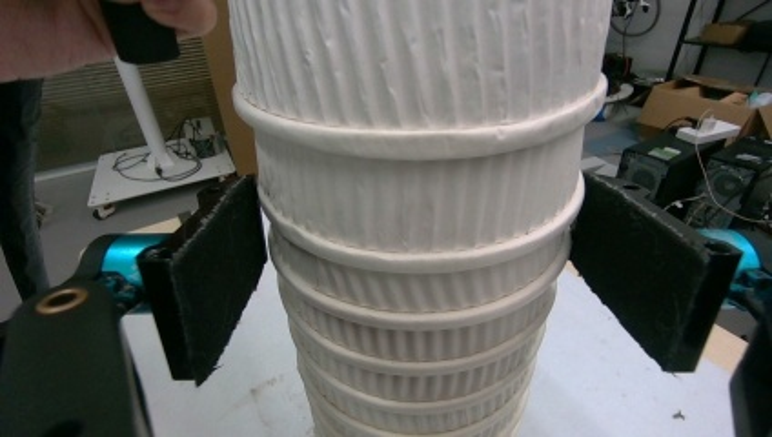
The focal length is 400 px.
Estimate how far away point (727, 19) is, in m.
2.59
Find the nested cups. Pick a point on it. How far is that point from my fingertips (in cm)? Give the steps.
Where the fingertips would meet: pixel (416, 241), depth ~ 11.2 cm
Nested cups: pixel (419, 219), depth ~ 6.5 cm
Forward = object depth - fingertip depth = 6.5 - 11.2 = -4.7 cm
Right of the fingertips ~ -0.3 cm
Down from the fingertips ~ -0.6 cm
Distance = sqrt(forward**2 + right**2 + down**2) = sqrt((-4.7)**2 + (-0.3)**2 + (-0.6)**2) = 4.7 cm
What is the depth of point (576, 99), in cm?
6.4
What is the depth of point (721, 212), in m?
1.40
